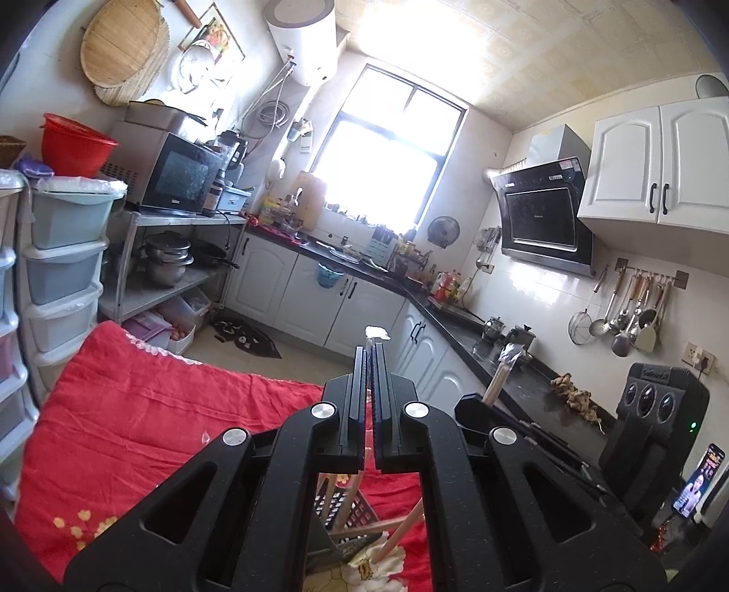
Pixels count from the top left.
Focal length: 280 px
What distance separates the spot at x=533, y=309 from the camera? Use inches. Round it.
58 inches.

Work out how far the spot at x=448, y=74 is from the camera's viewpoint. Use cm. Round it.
I'd say 195 centimeters.

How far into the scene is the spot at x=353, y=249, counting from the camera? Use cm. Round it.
It's 240 centimeters away.

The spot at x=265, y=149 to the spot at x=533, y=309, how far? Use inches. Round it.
About 88 inches, straight-line.

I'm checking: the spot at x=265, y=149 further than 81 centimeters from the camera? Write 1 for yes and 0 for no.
1

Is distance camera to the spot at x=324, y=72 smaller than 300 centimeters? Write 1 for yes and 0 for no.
1

